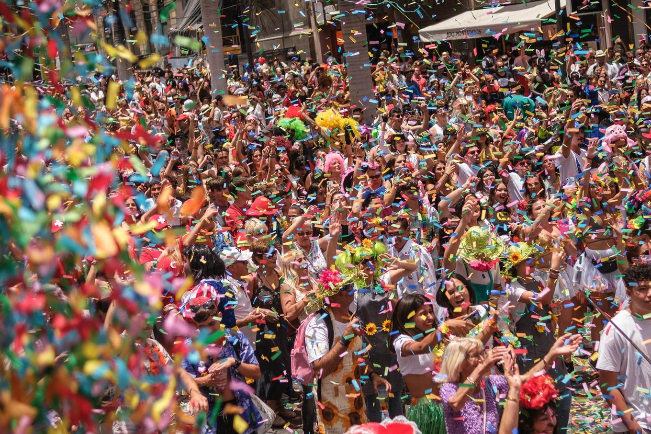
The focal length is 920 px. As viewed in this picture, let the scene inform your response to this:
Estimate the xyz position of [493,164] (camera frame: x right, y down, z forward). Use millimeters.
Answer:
(2211, -697, 12092)

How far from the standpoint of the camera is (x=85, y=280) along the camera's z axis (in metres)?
2.71

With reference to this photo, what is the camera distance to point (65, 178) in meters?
2.21

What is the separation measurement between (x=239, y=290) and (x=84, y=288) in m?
5.79

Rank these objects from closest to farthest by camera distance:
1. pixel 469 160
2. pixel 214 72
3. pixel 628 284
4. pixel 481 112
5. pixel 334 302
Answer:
pixel 628 284, pixel 334 302, pixel 469 160, pixel 481 112, pixel 214 72

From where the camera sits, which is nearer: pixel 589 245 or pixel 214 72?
pixel 589 245

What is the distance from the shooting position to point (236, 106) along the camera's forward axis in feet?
58.2

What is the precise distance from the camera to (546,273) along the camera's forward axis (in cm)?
826

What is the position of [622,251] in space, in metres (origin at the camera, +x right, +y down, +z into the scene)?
(2.63, 0.30, 8.05)

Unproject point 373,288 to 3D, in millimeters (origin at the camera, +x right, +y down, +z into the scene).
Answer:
(384, 566, 7330)

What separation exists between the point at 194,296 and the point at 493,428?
259 cm

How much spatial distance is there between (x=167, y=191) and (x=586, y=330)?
6912mm

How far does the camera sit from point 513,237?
8.66 metres

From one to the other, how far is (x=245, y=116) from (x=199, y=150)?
324 cm

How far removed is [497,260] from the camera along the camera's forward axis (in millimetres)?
8165

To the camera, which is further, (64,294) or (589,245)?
(589,245)

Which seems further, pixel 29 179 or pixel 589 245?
pixel 589 245

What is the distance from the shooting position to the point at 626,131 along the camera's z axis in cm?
1270

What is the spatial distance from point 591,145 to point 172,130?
951 cm

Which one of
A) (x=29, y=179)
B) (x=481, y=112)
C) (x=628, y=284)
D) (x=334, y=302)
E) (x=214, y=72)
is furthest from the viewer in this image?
(x=214, y=72)

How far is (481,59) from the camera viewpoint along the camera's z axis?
25.2m

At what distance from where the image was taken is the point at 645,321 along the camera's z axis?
227 inches

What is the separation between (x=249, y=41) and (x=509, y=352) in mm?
25755
